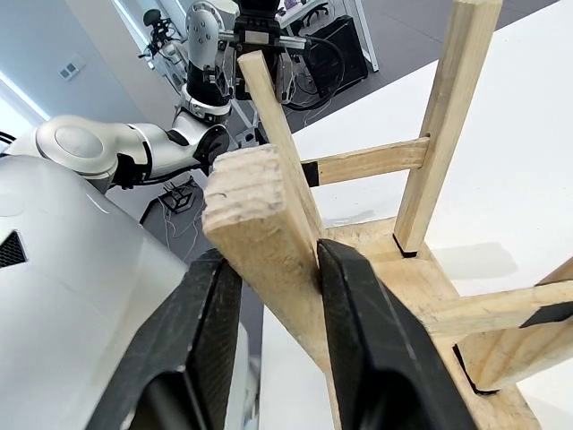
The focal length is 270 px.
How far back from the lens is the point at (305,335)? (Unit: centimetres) About 11.0 cm from the camera.
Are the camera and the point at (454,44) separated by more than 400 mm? No.
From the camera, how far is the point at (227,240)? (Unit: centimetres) The depth is 7.3 cm.
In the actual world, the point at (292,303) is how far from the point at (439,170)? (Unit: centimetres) Estimated: 19.8 cm.
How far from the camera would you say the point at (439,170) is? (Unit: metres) Somewhere near 0.227 m.
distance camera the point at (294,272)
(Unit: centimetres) It's 8.5 cm away.
